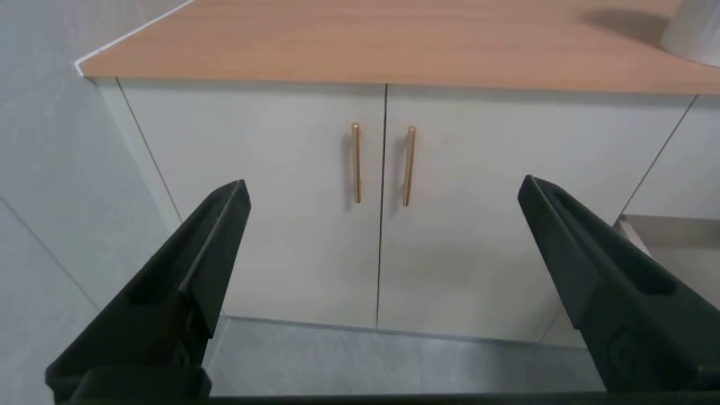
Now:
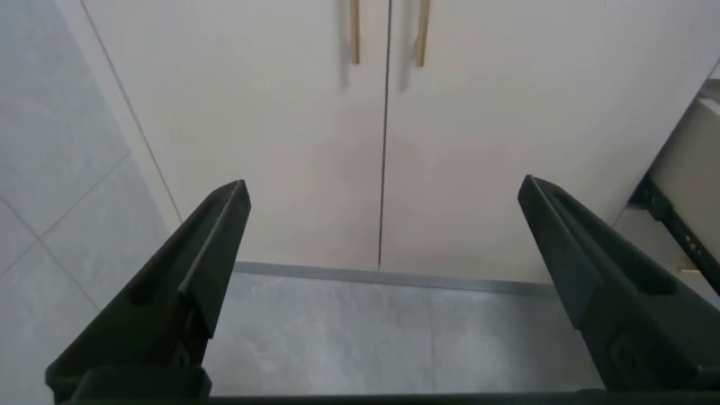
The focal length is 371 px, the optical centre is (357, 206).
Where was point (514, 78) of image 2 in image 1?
[478, 208]
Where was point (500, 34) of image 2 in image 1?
[465, 183]
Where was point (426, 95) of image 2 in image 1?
[412, 216]
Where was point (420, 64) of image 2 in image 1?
[406, 204]
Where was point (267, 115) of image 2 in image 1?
[286, 225]
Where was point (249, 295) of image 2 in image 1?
[265, 343]
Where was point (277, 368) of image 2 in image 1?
out of view
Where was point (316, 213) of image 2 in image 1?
[324, 288]
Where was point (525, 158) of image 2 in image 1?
[491, 256]
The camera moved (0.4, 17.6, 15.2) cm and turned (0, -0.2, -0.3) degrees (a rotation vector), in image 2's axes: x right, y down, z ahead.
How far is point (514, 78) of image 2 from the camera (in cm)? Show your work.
In image 1: (478, 208)
Lens distortion: small
Corrected for the turn = (478, 208) rotated by (0, 0.2, 0.3) degrees = (479, 209)
Parallax in y = 209 - 78 = 131 px
Pixels from centre = 209 - 206 = 3 px
Depth = (focal length * move down - pixels from centre * move ahead) / parallax = (371 * 17.6 - 3 * 15.2) / 131 = (6529.6 - 45.6) / 131 = 6484 / 131 = 49.5 cm
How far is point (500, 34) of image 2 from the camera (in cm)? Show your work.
In image 1: (465, 183)
Lens distortion: small
Corrected for the turn = (465, 183) rotated by (0, 0.2, 0.3) degrees = (467, 184)
Parallax in y = 184 - 34 = 150 px
Pixels from centre = 184 - 206 = -22 px
Depth = (focal length * move down - pixels from centre * move ahead) / parallax = (371 * 17.6 - (-22) * 15.2) / 150 = (6529.6 - (-334.4)) / 150 = 6864 / 150 = 45.8 cm
